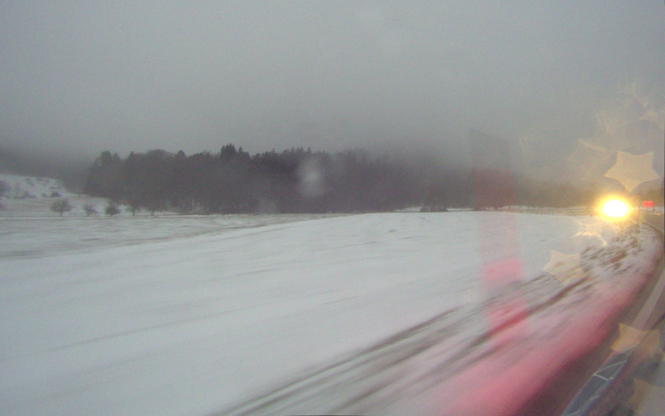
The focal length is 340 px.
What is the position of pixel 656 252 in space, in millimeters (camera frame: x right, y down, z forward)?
(10733, 1524, 11234)

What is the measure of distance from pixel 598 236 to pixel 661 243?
15.5 ft

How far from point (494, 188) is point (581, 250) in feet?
45.3

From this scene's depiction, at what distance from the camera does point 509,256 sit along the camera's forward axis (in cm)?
1355

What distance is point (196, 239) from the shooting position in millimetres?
20399

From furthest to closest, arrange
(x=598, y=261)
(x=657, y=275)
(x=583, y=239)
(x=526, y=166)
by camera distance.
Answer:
(x=583, y=239)
(x=598, y=261)
(x=657, y=275)
(x=526, y=166)

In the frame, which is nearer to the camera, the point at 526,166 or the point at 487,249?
the point at 526,166

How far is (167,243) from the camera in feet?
59.6

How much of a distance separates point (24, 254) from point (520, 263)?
17831 millimetres

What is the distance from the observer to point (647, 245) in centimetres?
1293

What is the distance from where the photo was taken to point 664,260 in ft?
33.4

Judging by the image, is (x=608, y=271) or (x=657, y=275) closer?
(x=657, y=275)

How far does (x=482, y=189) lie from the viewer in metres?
3.90

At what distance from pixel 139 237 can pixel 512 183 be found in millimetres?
22169

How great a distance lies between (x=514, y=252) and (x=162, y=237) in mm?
18462

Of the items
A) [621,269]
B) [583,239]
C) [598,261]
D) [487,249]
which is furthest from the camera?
[583,239]

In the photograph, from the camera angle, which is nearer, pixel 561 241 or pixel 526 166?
pixel 526 166

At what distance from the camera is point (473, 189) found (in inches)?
155

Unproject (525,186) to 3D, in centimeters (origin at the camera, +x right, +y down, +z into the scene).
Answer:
(213, -18, 369)

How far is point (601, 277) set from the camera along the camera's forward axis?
7727mm

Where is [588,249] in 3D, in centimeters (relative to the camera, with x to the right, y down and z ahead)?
(1066, 178, 1408)

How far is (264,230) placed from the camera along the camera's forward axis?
26.6 meters

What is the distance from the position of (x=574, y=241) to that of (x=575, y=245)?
8.49ft
